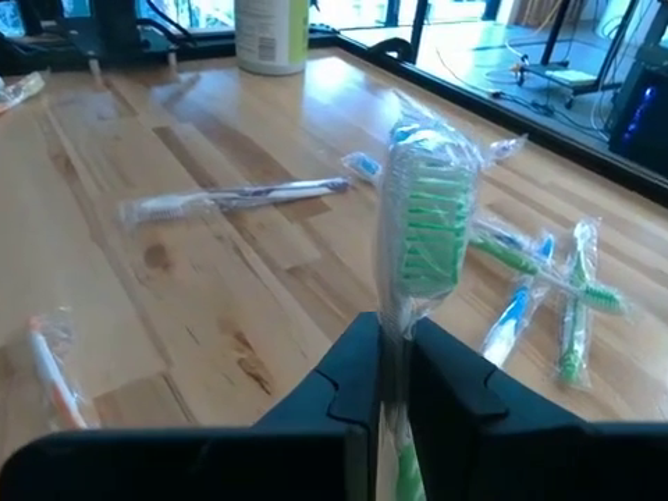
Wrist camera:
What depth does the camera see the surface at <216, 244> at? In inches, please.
~14.0 inches.

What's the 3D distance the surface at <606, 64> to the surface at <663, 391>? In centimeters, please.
~384.2 centimeters.

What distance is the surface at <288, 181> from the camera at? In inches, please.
~17.4 inches.

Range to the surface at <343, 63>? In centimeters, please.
~75.9 centimeters.

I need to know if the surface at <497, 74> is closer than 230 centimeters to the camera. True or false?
False.

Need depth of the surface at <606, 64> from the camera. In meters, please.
~3.290 meters.

